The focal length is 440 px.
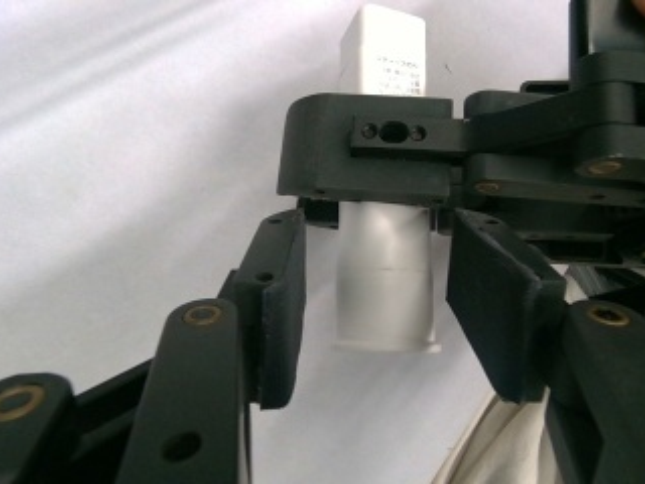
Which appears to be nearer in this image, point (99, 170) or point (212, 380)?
point (212, 380)

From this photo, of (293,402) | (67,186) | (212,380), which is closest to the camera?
(212,380)

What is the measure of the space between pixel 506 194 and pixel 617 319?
0.115 ft

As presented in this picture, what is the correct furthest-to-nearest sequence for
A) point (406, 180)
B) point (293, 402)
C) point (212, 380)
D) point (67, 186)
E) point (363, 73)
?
point (293, 402), point (67, 186), point (363, 73), point (406, 180), point (212, 380)

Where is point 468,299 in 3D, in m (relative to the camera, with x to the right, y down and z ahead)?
(0.031, 0.012, 0.092)

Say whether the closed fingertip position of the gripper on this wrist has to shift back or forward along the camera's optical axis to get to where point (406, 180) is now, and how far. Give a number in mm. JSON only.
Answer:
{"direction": "back", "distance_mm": 27}

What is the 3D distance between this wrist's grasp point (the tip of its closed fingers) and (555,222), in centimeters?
5.3

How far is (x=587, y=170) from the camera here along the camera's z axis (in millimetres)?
75

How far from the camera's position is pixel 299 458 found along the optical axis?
0.149 metres

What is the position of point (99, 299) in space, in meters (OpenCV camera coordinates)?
(-0.064, 0.017, 0.129)

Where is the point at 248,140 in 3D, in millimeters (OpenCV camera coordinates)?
(-26, -36, 157)

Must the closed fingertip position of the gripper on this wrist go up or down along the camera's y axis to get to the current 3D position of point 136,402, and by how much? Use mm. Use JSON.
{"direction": "down", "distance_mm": 22}

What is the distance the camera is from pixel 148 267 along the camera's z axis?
136mm

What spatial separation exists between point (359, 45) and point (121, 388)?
0.090 metres

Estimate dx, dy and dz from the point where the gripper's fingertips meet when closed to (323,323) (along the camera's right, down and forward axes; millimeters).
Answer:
(-16, 28, 50)

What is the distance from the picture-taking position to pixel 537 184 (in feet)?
0.275

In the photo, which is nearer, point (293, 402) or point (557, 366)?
point (557, 366)

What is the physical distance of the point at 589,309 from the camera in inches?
2.67

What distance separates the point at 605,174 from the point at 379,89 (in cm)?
5.3

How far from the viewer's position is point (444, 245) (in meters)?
0.190

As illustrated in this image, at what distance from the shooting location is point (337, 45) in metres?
0.180

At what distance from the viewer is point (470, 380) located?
0.186 m

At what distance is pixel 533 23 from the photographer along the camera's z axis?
242 millimetres

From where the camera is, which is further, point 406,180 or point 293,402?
point 293,402

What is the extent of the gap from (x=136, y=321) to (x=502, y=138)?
11.2cm

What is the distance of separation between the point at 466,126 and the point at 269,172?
0.085m

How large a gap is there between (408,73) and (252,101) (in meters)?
0.070
